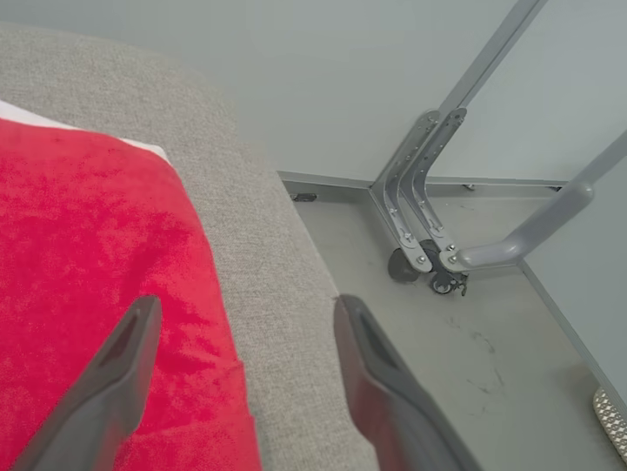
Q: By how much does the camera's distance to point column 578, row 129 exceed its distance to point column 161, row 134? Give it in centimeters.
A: 72.5 cm
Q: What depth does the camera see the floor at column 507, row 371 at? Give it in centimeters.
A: 75.7 cm
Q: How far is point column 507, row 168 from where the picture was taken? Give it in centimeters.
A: 98.0 cm
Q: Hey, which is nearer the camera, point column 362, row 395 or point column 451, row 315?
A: Point column 362, row 395
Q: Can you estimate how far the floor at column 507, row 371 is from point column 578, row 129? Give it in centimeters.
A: 52.1 cm
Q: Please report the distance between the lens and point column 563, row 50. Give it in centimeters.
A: 77.7 cm
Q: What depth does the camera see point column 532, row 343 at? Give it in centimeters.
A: 83.6 cm
